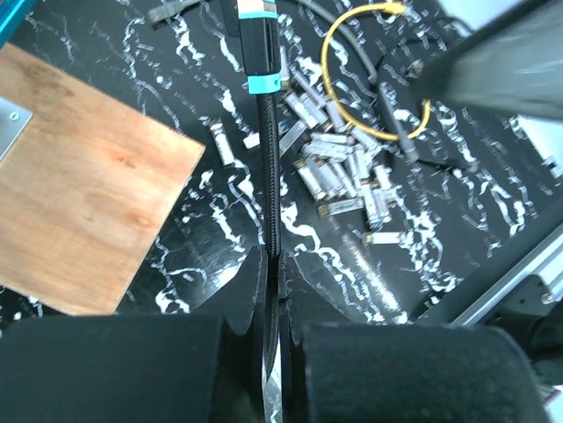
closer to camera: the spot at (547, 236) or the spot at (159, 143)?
The spot at (159, 143)
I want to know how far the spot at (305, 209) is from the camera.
441 millimeters
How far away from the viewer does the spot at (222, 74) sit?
449 millimeters
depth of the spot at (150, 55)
432 millimeters
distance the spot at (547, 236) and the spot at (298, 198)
389 millimeters
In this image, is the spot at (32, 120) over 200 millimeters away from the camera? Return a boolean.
True
